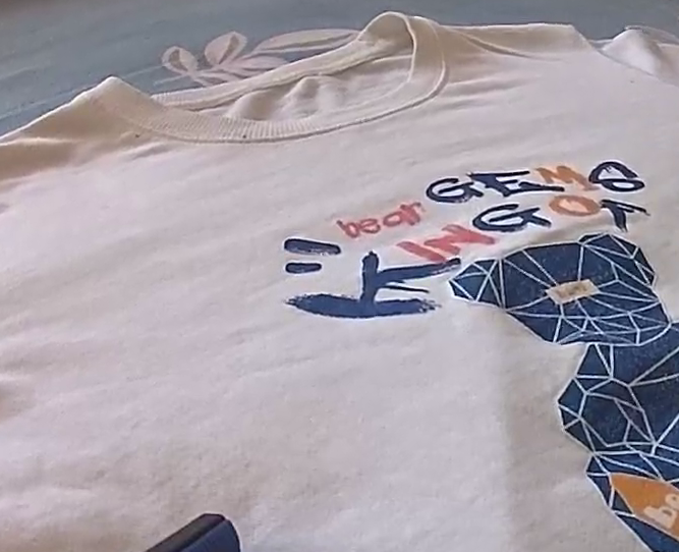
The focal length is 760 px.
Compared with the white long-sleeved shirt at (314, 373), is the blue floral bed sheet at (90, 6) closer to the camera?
No.
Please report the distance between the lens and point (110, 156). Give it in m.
0.304 m.
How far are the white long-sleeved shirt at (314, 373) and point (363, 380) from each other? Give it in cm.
1.3 cm.
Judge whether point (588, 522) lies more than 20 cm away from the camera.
No.
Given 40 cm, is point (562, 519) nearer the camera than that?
Yes.
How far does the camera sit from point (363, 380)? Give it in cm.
19.1 cm.
